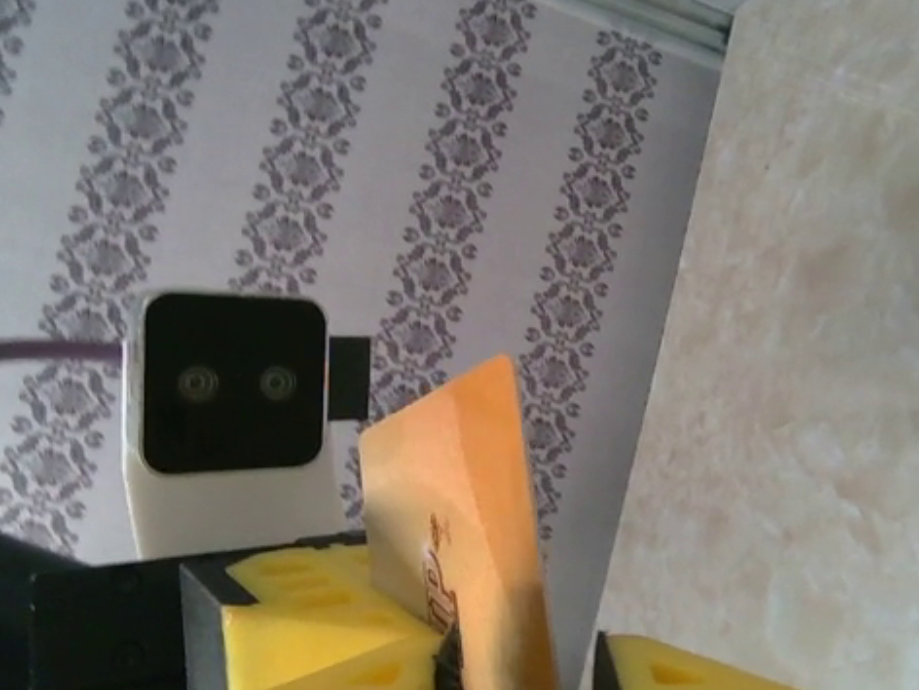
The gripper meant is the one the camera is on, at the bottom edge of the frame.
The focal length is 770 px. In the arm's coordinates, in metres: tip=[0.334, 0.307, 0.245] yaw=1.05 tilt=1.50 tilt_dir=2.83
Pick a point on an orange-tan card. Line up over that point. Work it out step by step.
Orange-tan card: at (446, 476)
Where the gripper would land: (527, 672)
Error right in the picture ≈ 0.004 m
Error up in the picture ≈ 0.025 m
Picture right, in the arm's axes = (cos(yaw), sin(yaw)) = (cos(1.05), sin(1.05)) = (0.498, 0.867)
Picture up, in the arm's axes = (-sin(yaw), cos(yaw)) = (-0.867, 0.498)
Move = error right × picture right + error up × picture up = 0.004 × (0.498, 0.867) + 0.025 × (-0.867, 0.498) = (-0.020, 0.016) m
Target = tip + move = (0.334, 0.307) + (-0.020, 0.016) = (0.314, 0.323) m
Length of the move = √((-0.020)² + 0.016²) = 0.026 m
Already lined up (within 0.02 m)? 0.026 ≥ 0.02, so no
